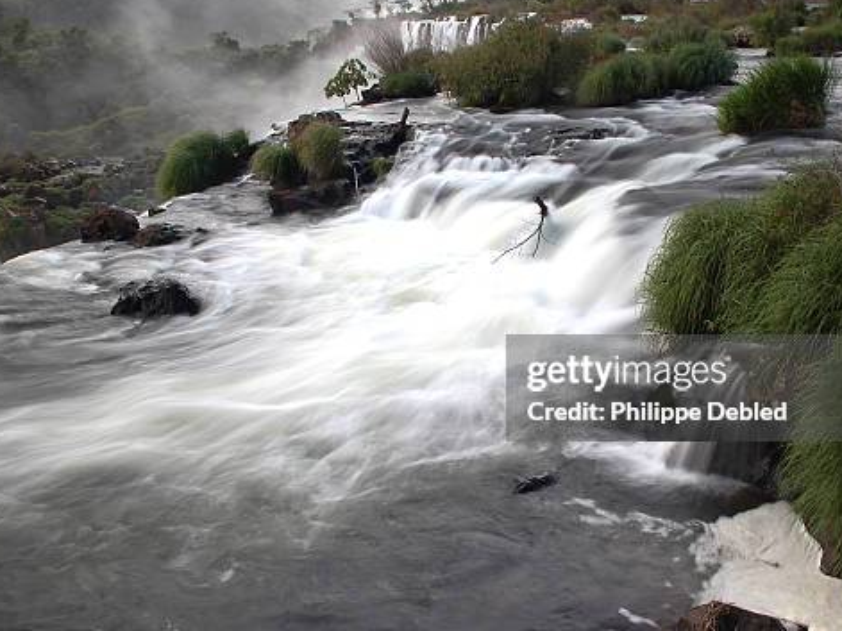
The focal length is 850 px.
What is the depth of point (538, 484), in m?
5.684
